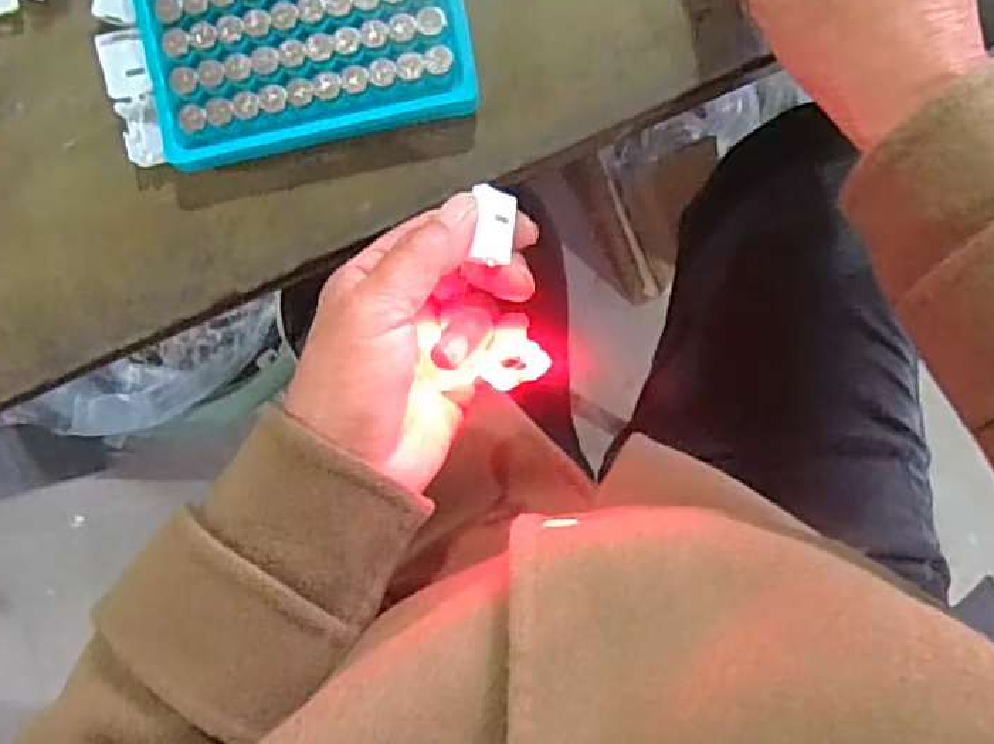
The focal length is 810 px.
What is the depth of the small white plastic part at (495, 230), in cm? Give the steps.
Endpoints: (494, 188), (490, 266)
Real size ≈ 2.9 cm
Size in pixels = sqrt((494 - 490)^2 + (266 - 188)^2) = 78 px
Depth = focal length * real size / size in pixels = 810 * 2.9 / 78 = 30.1 cm
